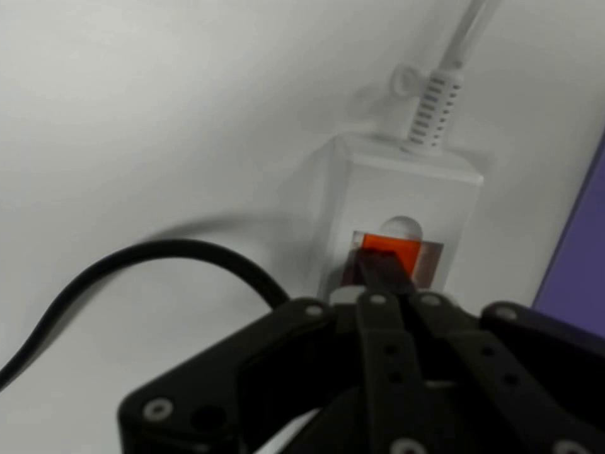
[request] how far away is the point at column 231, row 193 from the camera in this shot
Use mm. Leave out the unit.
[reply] 199
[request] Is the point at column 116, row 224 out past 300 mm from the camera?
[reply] Nope
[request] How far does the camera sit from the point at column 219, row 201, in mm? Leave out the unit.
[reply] 200
